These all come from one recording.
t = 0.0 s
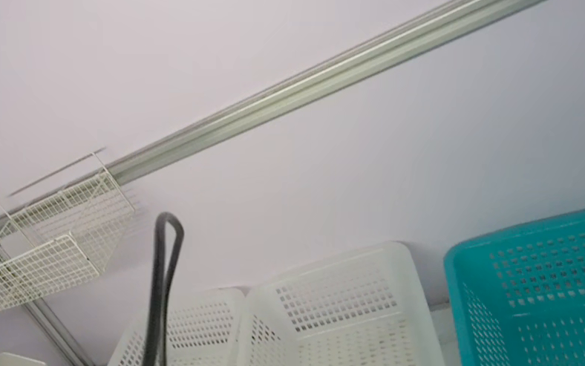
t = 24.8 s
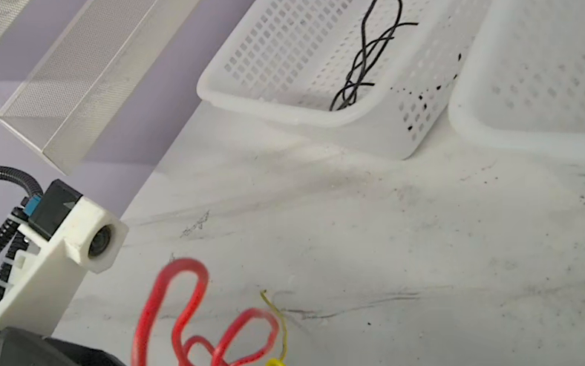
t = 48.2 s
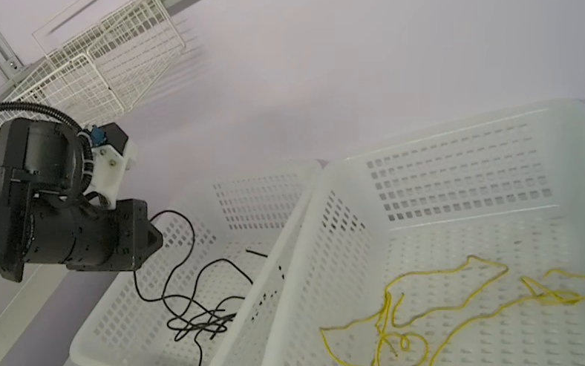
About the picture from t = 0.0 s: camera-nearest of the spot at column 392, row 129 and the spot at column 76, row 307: The spot at column 392, row 129.
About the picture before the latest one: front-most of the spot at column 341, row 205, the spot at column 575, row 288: The spot at column 575, row 288.
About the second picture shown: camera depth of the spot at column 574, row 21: 0.414 m.
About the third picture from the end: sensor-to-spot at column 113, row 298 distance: 0.985 m.
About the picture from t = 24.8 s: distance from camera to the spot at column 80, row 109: 0.543 m.
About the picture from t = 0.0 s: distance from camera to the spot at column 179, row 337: 0.974 m.
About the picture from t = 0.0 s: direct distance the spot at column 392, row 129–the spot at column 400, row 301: 0.263 m.
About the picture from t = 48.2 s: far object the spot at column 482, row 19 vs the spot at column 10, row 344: The spot at column 10, row 344.
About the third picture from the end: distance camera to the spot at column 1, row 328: 0.927 m.
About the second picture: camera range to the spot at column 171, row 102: 0.796 m.
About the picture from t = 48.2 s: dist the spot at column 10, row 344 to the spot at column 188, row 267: 0.289 m.
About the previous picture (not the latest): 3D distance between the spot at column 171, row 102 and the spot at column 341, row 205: 0.400 m.
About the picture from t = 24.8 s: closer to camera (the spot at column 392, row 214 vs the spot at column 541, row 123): The spot at column 541, row 123.
